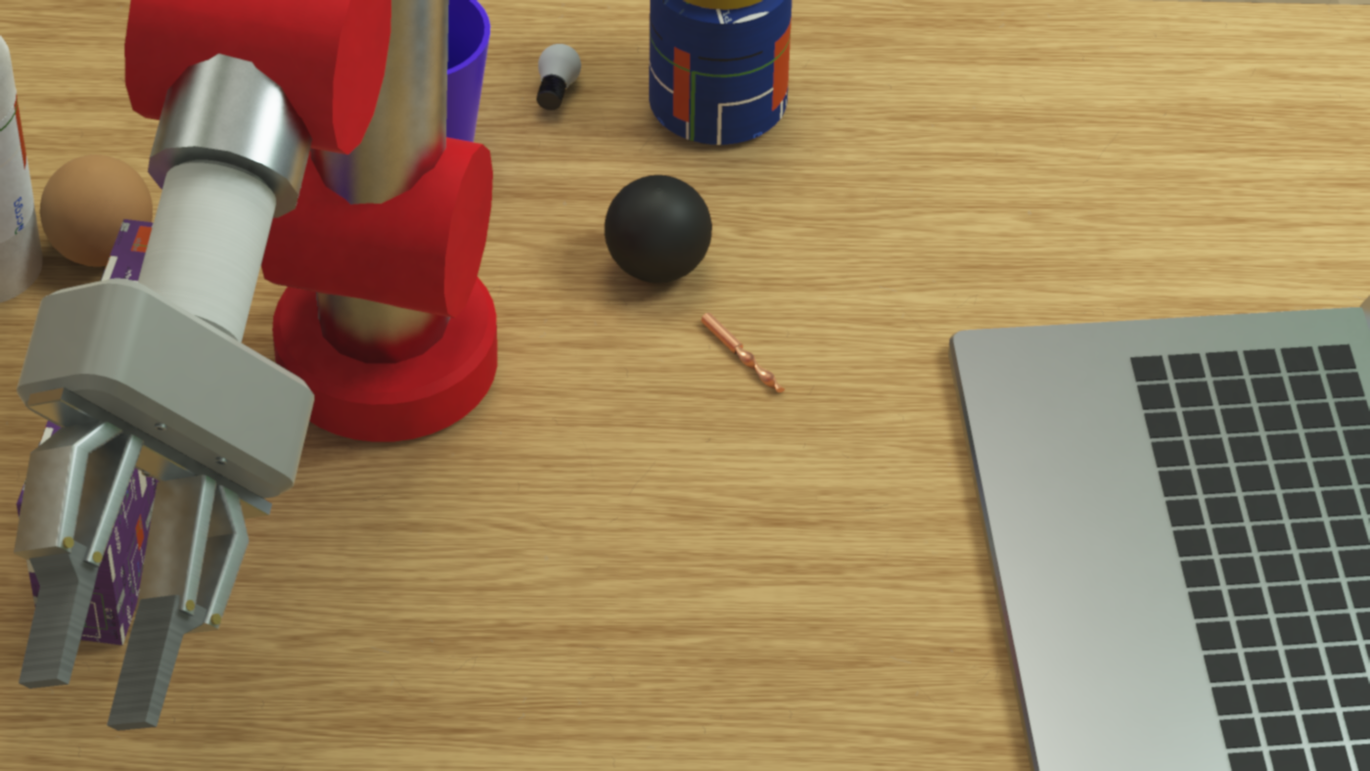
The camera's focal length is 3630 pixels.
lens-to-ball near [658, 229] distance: 1.81 m
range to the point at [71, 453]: 1.42 m
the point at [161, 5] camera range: 1.51 m
